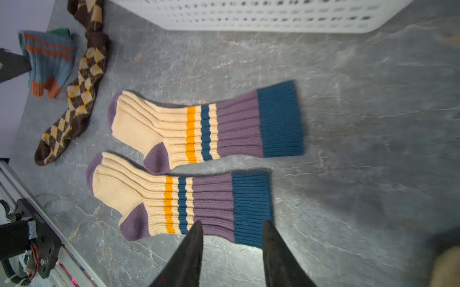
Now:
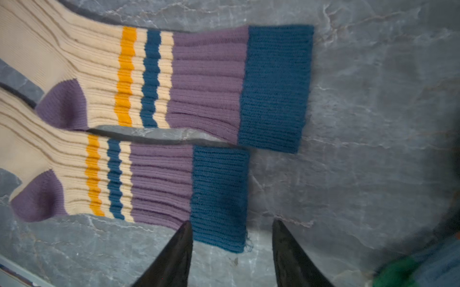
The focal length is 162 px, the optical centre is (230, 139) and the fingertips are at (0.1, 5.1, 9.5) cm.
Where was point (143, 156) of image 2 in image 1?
[200, 185]
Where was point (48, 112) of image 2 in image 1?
[150, 164]
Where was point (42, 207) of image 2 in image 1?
[136, 229]
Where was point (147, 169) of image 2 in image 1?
[203, 193]
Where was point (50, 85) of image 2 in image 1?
[148, 148]
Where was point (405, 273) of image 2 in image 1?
out of view
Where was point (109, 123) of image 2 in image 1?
[183, 163]
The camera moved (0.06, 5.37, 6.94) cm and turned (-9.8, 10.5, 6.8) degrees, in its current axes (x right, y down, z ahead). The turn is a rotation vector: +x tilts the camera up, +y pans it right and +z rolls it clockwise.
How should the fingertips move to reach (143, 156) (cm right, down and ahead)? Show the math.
In image 1: (200, 185)
Lens distortion: small, but non-square pixels can throw off triangulation
Estimated depth ~ 13.1 cm
Right of the camera = (x - centre x) * depth / focal length = (143 - 230) * 13.1 / 162 = -7.0 cm
Down from the camera = (y - centre y) * depth / focal length = (156 - 139) * 13.1 / 162 = 1.4 cm
From the fingertips = (right, down, depth) - fingertips = (-7.0, 1.4, 13.1) - (0.1, 5.1, 9.5) = (-7.1, -3.7, 3.6) cm
If I closed now, would that point be between the fingertips? no
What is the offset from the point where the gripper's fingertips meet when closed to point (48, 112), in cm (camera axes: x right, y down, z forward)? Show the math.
In image 1: (150, 164)
Lens distortion: small
With the camera's turn undone = (150, 164) rotated by (9.8, -10.5, -6.8) degrees = (113, 149)
Parallax in x = 113 - 48 = 65 px
Pixels from centre = 113 - 230 = -117 px
Depth = (focal length * move right - pixels from centre * move ahead) / parallax = (162 * 0.06 - (-117) * 6.94) / 65 = (9.72 - (-811.98)) / 65 = 821.7 / 65 = 12.6 cm
Right of the camera ~ -14.3 cm
Down from the camera ~ -1.9 cm
From the fingertips = (right, down, depth) - fingertips = (-14.3, -1.9, 12.6) - (0.1, 5.1, 9.5) = (-14.4, -7.0, 3.1) cm
If I closed now, would that point be between the fingertips? no
